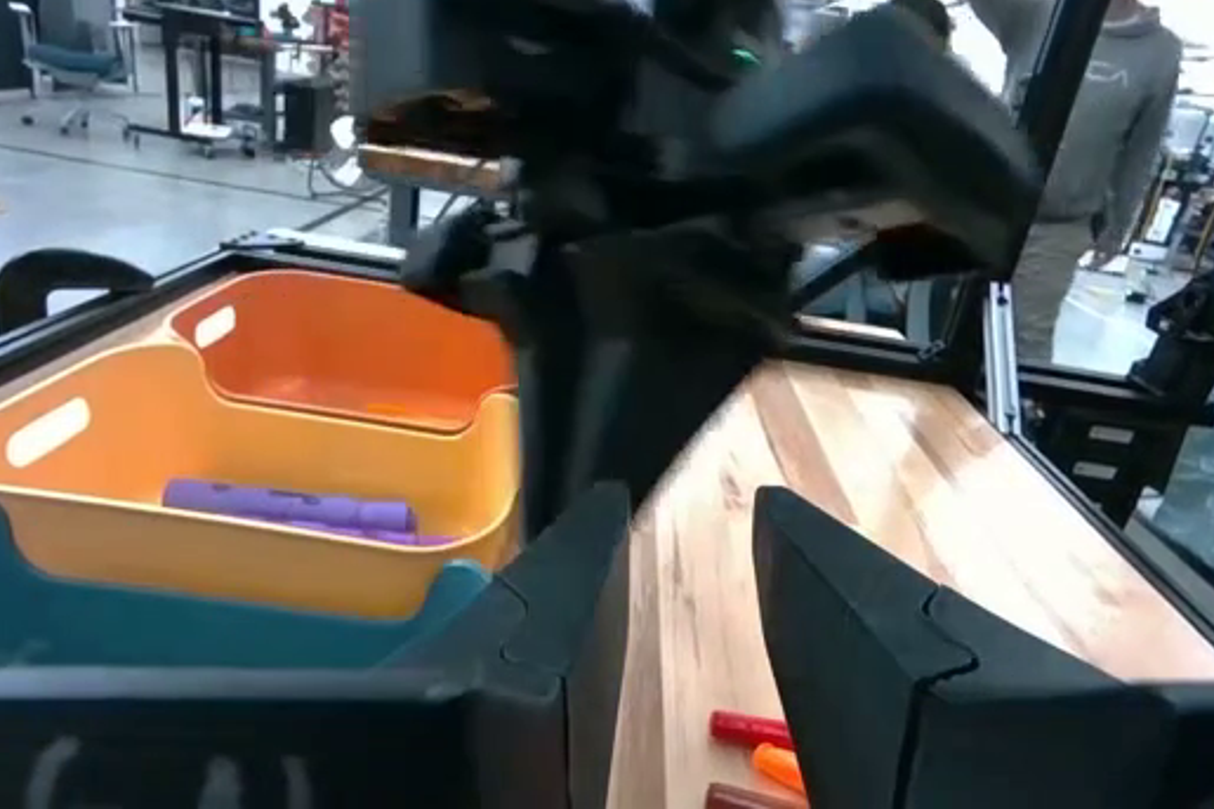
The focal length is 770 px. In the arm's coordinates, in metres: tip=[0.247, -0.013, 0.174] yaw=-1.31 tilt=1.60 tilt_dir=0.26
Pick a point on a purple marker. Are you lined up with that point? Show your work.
Purple marker: pixel (293, 508)
Spot straight below the gripper: below the image
Error right in the image: about -0.151 m
Error up in the image: about 0.224 m
Image right, in the arm's axes = (cos(yaw), sin(yaw)) = (cos(-1.31), sin(-1.31)) = (0.258, -0.966)
Image up, in the arm's axes = (-sin(yaw), cos(yaw)) = (0.966, 0.258)
Move = error right * image right + error up * image up = -0.151 * (0.258, -0.966) + 0.224 * (0.966, 0.258) = (0.177, 0.204) m
Goal = tip + move = (0.247, -0.013) + (0.177, 0.204) = (0.424, 0.191) m
Distance to move = sqrt(0.177^2 + 0.204^2) = 0.270 m
Lined up (within 0.02 m)? 0.270 >= 0.02, so no
